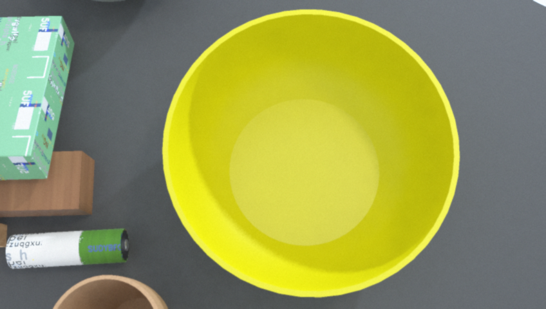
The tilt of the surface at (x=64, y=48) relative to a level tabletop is 90°.
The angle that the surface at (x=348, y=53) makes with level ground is 72°.
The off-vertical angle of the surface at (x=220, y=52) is 2°.
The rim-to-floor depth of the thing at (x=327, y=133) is 66 mm.
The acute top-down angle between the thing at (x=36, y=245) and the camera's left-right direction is 3°.
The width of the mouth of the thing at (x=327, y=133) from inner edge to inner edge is 156 mm.
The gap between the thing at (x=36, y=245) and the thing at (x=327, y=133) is 49 mm.
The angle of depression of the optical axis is 76°.
